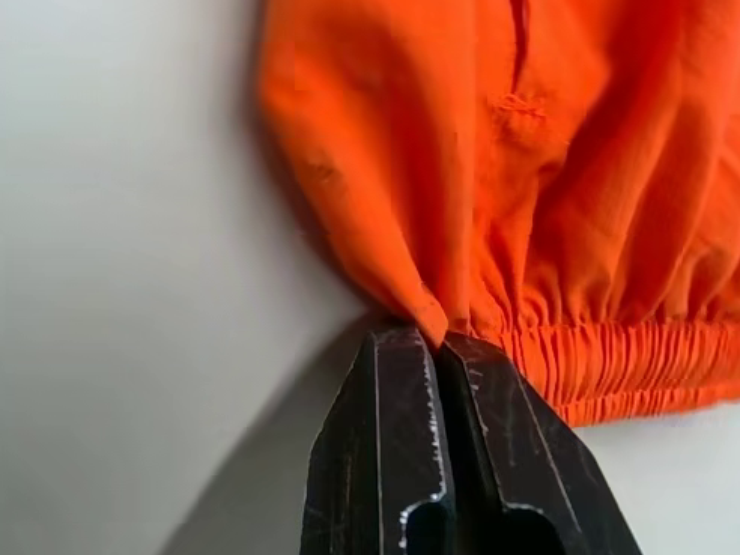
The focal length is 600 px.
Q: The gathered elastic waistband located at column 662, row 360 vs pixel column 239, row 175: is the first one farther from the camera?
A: yes
